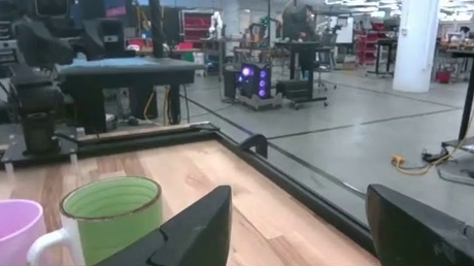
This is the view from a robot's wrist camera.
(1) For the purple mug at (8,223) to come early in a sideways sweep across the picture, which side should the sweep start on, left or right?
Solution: left
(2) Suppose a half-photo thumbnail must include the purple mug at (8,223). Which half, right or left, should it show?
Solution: left
